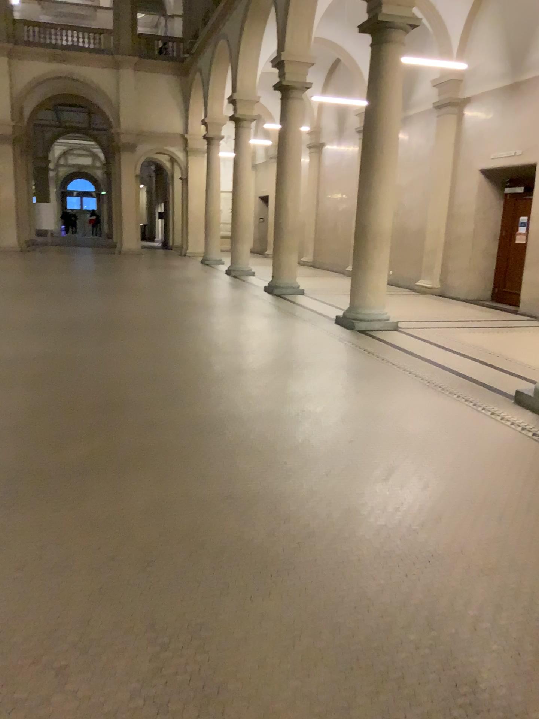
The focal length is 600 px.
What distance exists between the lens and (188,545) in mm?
2805

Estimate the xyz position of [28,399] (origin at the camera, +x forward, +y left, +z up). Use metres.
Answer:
(4.78, 1.92, -0.38)

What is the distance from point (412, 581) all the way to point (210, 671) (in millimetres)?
1001

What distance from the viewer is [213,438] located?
4.20 meters

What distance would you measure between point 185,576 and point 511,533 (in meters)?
1.66

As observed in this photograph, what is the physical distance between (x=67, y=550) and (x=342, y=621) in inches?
50.2

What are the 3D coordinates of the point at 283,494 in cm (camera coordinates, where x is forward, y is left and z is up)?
(338, -9, -81)

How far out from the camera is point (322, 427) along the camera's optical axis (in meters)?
4.52

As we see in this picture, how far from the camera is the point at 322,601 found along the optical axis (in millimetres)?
2424

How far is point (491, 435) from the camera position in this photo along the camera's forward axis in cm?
448

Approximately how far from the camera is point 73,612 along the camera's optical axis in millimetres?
2291

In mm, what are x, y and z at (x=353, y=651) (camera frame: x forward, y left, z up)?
(2146, -307, -1079)

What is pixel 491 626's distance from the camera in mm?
2316

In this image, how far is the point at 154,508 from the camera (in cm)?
314

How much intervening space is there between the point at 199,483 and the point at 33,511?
905mm

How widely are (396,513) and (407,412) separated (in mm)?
1821

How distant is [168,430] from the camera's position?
431cm

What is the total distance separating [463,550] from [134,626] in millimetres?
1567
